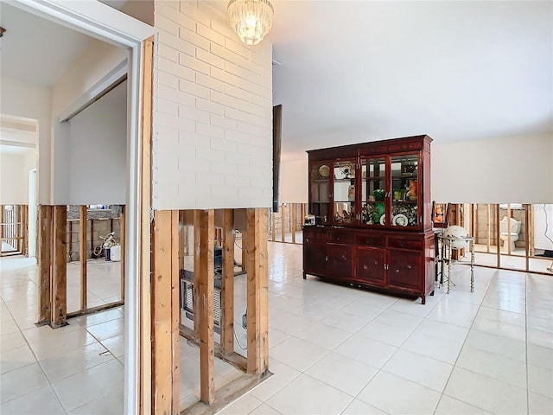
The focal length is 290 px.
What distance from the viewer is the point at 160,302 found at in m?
1.72

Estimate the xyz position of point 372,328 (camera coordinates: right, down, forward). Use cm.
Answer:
(106, 134, 317)

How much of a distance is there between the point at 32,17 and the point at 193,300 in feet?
8.74

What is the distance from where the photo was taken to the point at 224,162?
205cm

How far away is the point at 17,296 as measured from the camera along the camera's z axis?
166 inches

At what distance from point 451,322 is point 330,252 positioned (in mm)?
1949

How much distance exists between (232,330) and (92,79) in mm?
2502

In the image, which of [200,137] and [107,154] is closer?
[200,137]

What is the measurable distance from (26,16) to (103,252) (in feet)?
21.0

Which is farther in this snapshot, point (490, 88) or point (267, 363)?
point (490, 88)

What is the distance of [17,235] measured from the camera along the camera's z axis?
802 cm

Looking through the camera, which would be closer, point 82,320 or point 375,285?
point 82,320

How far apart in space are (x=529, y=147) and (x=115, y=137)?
7.04 meters

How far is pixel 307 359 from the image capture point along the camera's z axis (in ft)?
8.34

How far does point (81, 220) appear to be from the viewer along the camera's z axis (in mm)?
3645

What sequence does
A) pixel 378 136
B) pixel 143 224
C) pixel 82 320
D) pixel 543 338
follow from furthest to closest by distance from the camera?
pixel 378 136
pixel 82 320
pixel 543 338
pixel 143 224

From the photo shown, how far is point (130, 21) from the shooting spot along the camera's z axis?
1.57 meters

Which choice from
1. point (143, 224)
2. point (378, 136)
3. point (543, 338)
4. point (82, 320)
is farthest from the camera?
point (378, 136)

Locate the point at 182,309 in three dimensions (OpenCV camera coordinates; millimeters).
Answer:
(-1097, 1198, 3355)

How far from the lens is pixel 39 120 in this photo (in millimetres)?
3355

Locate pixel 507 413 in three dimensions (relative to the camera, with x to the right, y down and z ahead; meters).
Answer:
(1.53, 1.36, 1.90)

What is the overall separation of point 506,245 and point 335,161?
5.50 metres

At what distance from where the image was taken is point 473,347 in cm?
274
